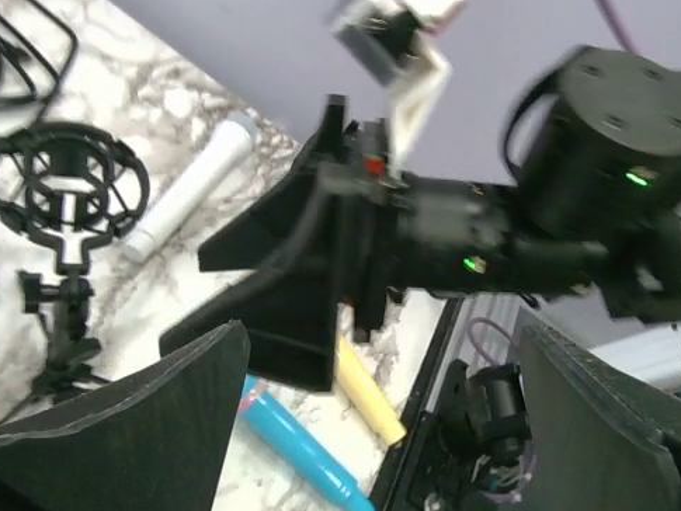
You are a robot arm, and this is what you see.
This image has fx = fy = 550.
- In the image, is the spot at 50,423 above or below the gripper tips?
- Below.
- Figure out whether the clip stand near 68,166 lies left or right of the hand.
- Left.
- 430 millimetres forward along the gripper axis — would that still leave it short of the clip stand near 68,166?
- No.
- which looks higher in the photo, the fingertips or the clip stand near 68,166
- The clip stand near 68,166.
